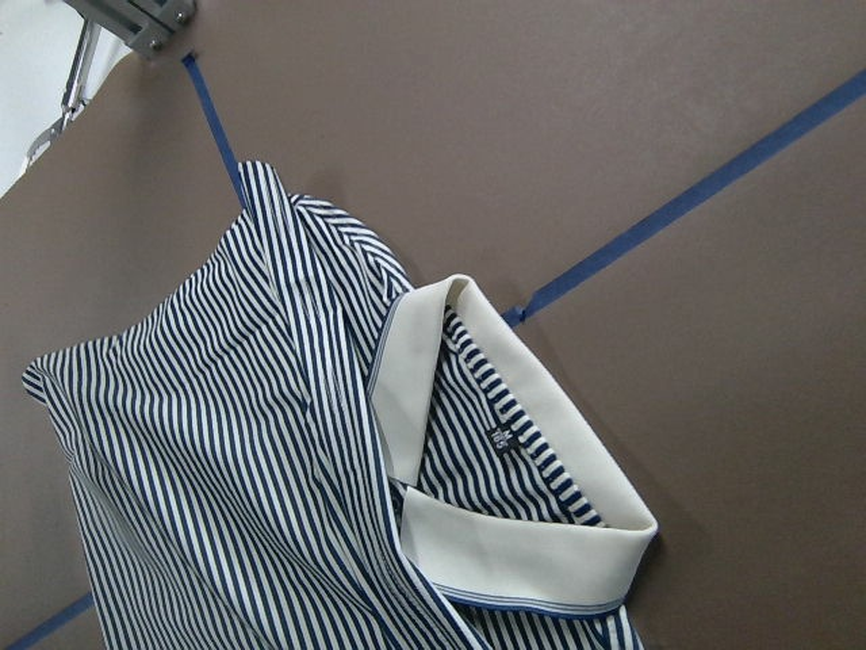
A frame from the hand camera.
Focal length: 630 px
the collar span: 17.8 centimeters
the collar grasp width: 11.3 centimeters
